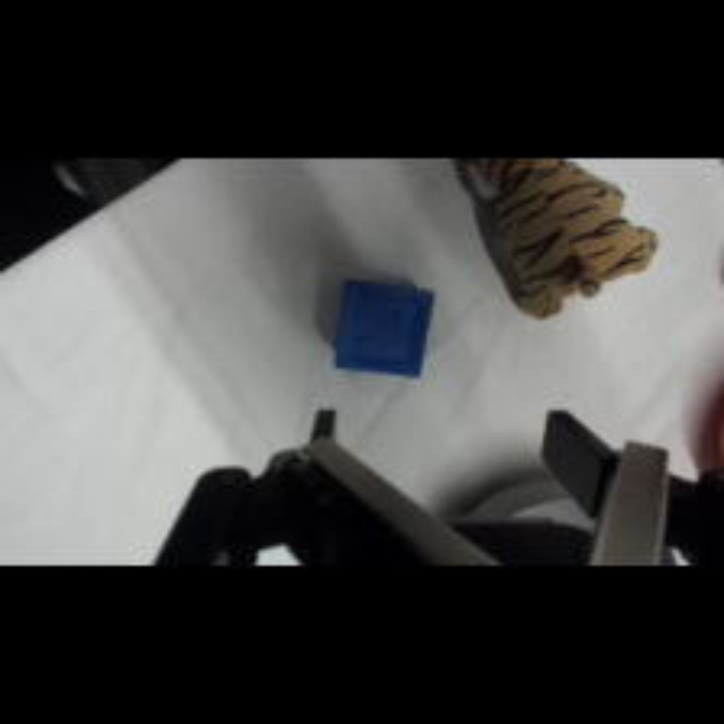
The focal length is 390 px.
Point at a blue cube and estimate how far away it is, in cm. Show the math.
Pixel: (383, 331)
Endpoints: (339, 324), (429, 335)
Size in pixels = √((429 - 339)² + (335 - 324)²) = 91 px
True size ≈ 5.7 cm
Depth = focal length · true size / size in pixels = 390 · 5.7 / 91 = 24.4 cm
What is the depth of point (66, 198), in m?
1.113
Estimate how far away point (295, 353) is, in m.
0.293
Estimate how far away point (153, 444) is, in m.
0.301
